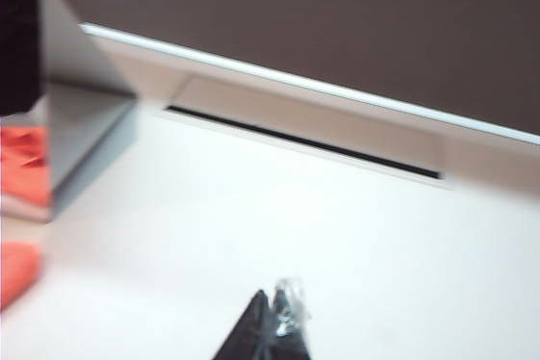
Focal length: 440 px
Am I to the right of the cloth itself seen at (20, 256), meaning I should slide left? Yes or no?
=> Yes
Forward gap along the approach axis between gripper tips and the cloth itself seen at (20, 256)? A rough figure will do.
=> Estimated 0.19 meters.
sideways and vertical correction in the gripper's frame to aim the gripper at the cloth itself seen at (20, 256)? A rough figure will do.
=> It's 0.24 meters left and 0.20 meters down.
